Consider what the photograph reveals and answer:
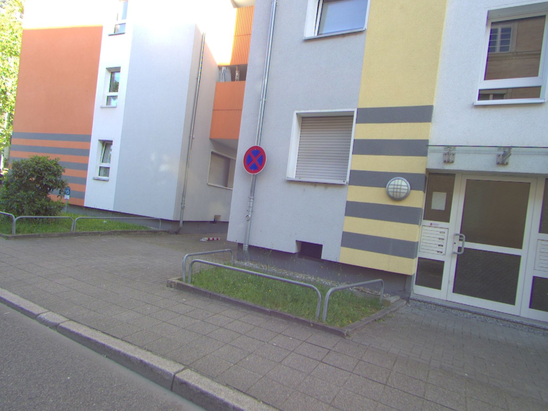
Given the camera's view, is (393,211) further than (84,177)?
No

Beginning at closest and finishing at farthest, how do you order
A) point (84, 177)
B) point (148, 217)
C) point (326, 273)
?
point (326, 273) → point (148, 217) → point (84, 177)

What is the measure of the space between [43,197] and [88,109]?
588cm

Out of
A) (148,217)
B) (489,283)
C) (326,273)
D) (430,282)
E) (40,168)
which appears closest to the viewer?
(489,283)

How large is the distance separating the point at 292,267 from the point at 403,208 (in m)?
2.42

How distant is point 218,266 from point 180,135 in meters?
6.05

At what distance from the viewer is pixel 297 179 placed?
7.19 metres

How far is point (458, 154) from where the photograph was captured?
5.65 metres

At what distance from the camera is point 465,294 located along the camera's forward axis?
5.83m

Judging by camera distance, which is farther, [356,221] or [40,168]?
[40,168]

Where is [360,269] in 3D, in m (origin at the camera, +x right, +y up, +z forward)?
(1.60, -1.16, 6.36)

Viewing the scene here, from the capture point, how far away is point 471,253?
19.2ft

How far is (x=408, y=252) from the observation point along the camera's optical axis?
5824mm

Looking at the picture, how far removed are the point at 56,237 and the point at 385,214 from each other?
26.2 ft

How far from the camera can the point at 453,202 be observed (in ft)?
19.5

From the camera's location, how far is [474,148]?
18.3ft

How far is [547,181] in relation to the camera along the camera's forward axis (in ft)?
17.8

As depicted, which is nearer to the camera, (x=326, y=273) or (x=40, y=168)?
(x=326, y=273)

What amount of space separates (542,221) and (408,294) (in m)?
2.23

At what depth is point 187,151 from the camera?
12.0m

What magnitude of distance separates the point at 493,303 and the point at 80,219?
37.7 feet

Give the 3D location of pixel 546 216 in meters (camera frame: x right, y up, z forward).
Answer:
(4.18, -0.17, 5.42)

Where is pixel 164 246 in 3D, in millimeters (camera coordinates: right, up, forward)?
(-3012, -1081, 9093)
